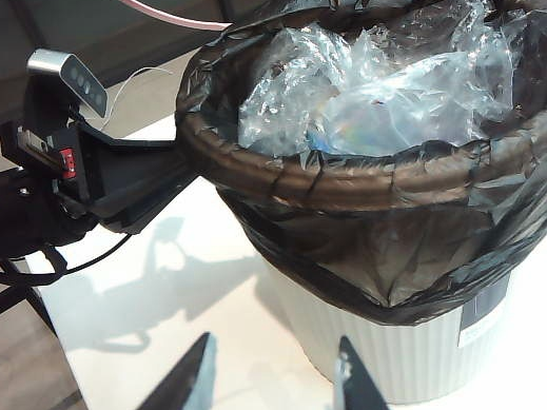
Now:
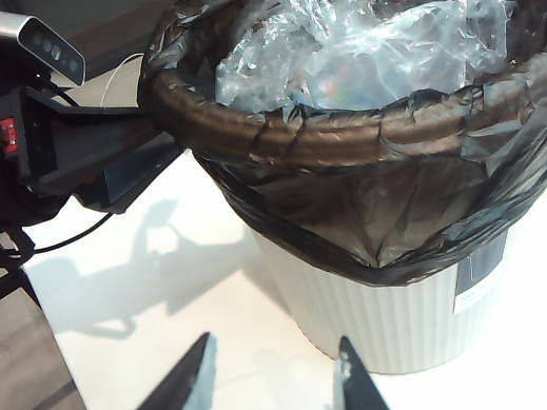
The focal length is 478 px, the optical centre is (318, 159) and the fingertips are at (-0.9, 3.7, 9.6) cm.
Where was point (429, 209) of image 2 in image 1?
[438, 252]
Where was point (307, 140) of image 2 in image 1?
[324, 187]
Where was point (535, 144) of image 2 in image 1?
[539, 195]
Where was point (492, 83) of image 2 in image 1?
[499, 139]
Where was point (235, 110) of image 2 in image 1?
[256, 153]
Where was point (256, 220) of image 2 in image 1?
[273, 255]
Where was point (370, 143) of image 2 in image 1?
[383, 192]
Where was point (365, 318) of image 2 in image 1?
[372, 352]
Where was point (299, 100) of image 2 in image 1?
[316, 141]
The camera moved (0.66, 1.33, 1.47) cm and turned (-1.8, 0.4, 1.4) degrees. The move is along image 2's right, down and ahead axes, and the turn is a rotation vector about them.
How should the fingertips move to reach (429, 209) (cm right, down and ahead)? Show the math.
In image 1: (438, 252)
Lens distortion: small
Without the rotation = (438, 252) rotated by (1.8, -0.4, -1.4) degrees = (436, 233)
Shift in y = 233 − 209 = 24 px
Pixels from centre = 233 − 159 = 74 px
Depth = (focal length × move down − pixels from centre × move ahead) ÷ shift = (478 × 1.33 − 74 × 1.47) ÷ 24 = (635.74 − 108.78) ÷ 24 = 526.96 ÷ 24 = 22.0 cm
Right of the camera = (x − centre x) × depth ÷ focal length = (429 − 318) × 22.0 ÷ 478 = 5.1 cm
Down from the camera = (y − centre y) × depth ÷ focal length = (209 − 159) × 22.0 ÷ 478 = 2.3 cm
From the fingertips = (right, down, depth) − fingertips = (5.1, 2.3, 22.0) − (-0.9, 3.7, 9.6) = (6.0, -1.4, 12.4) cm
Between the fingers? no
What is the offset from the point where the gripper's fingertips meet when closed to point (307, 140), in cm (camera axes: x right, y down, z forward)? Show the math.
In image 1: (324, 187)
Lens distortion: small
Without the rotation = (324, 187) rotated by (1.8, -0.4, -1.4) degrees = (321, 172)
Shift in y = 172 − 140 = 32 px
Pixels from centre = 172 − 159 = 13 px
Depth = (focal length × move down − pixels from centre × move ahead) ÷ shift = (478 × 1.33 − 13 × 1.47) ÷ 32 = (635.74 − 19.11) ÷ 32 = 616.63 ÷ 32 = 19.3 cm
Right of the camera = (x − centre x) × depth ÷ focal length = (307 − 318) × 19.3 ÷ 478 = -0.4 cm
Down from the camera = (y − centre y) × depth ÷ focal length = (140 − 159) × 19.3 ÷ 478 = -0.8 cm
From the fingertips = (right, down, depth) − fingertips = (-0.4, -0.8, 19.3) − (-0.9, 3.7, 9.6) = (0.5, -4.5, 9.7) cm
Between the fingers? no
